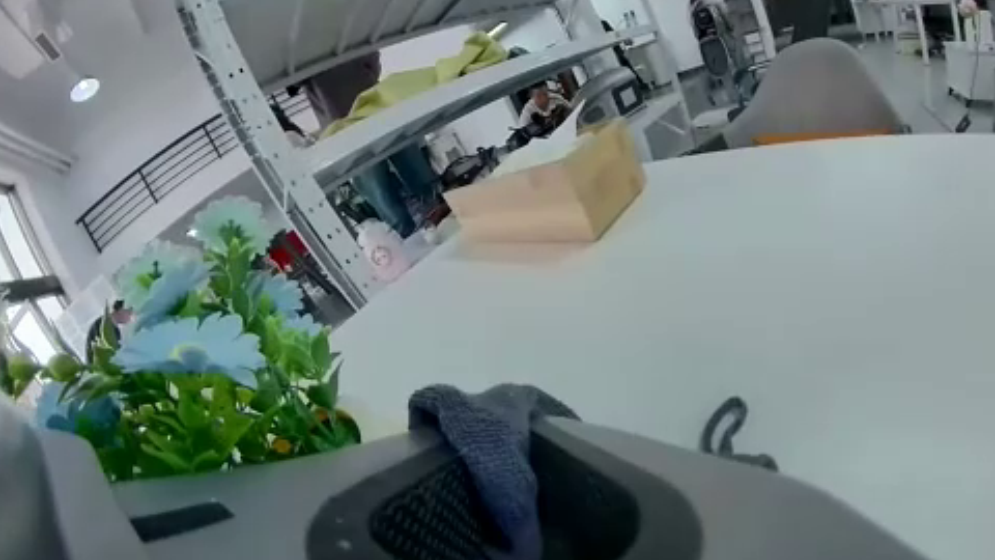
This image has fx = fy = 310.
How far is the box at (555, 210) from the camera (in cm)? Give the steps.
True size ≈ 7.6 cm
Endpoints: (537, 167), (569, 242)
Apparent size = √((569 - 537)² + (242 - 167)²) = 82 px
Distance from the camera = focal length · true size / apparent size = 310 · 7.6 / 82 = 28.7 cm
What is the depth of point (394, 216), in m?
1.49
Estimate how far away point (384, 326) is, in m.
0.36
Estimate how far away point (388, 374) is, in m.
0.27
